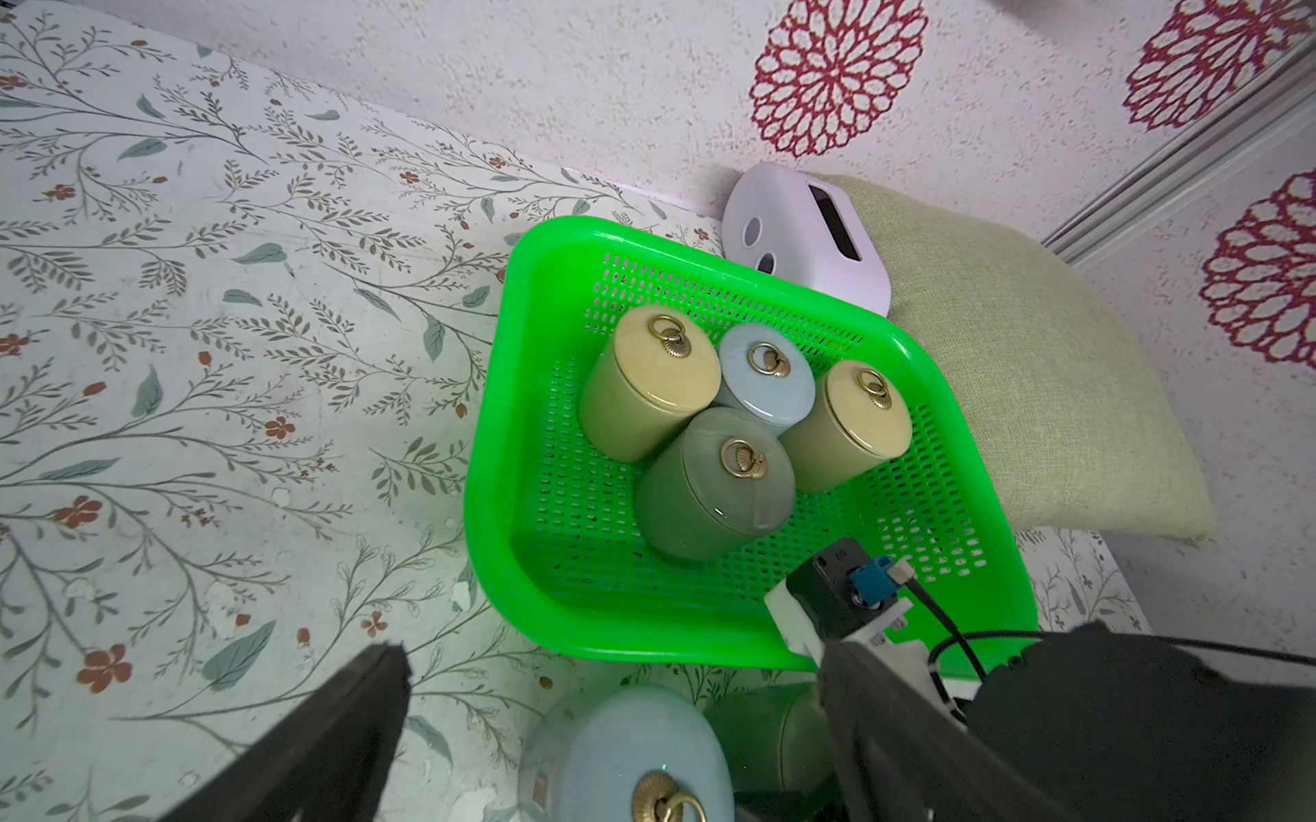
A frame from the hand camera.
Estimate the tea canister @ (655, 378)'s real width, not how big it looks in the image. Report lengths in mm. Around 72 mm across.
